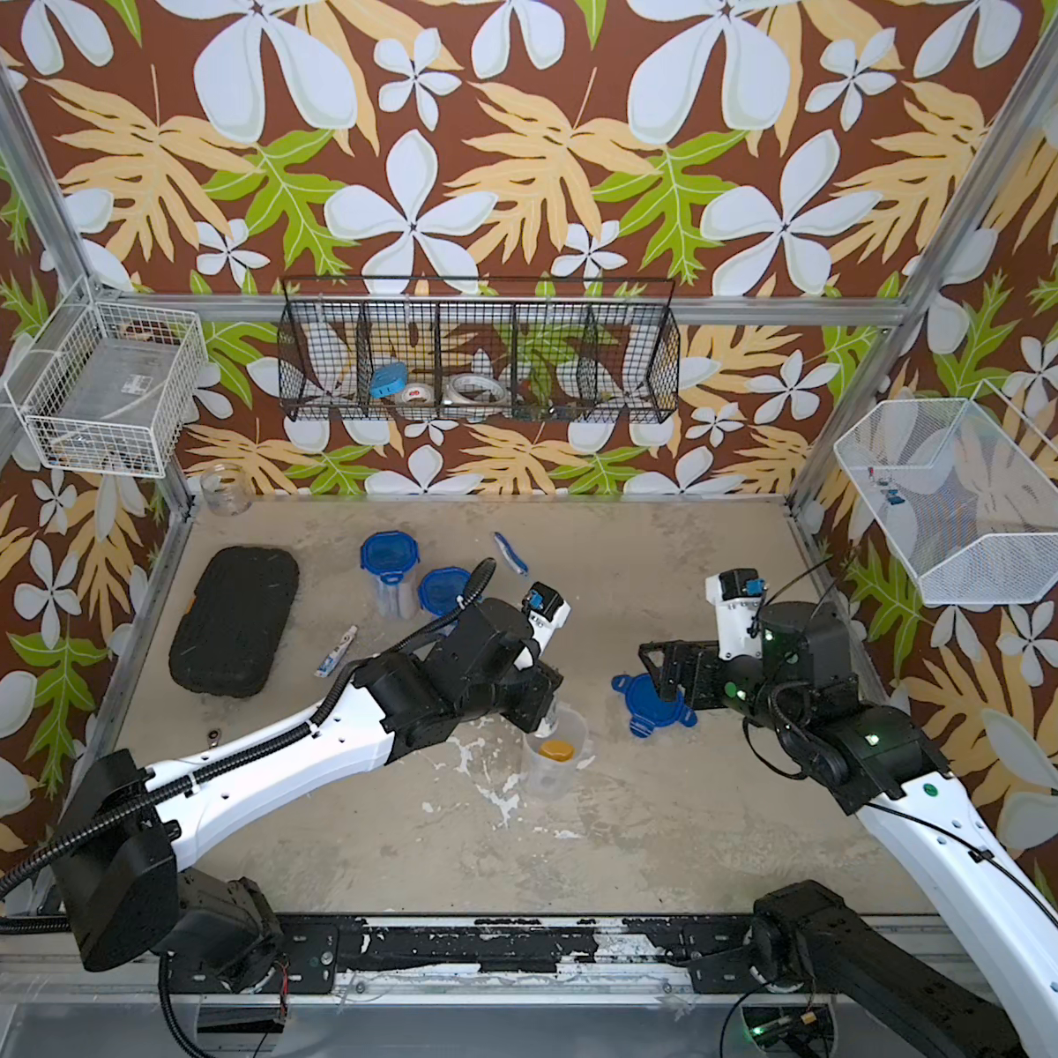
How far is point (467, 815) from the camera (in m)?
0.867
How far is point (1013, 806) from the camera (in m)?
0.779
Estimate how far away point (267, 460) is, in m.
1.208
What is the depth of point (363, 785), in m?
0.878
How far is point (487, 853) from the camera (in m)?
0.836
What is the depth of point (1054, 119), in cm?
74.5
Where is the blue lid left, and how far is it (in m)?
(389, 555), 0.978 m
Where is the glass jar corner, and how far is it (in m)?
(227, 488), 1.237 m
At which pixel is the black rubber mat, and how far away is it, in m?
(234, 583), 1.033 m
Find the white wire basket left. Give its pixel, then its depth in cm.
(103, 383), 87.7 cm
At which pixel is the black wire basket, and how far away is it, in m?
(381, 350), 0.995 m
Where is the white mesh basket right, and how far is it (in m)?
(979, 508), 0.832 m
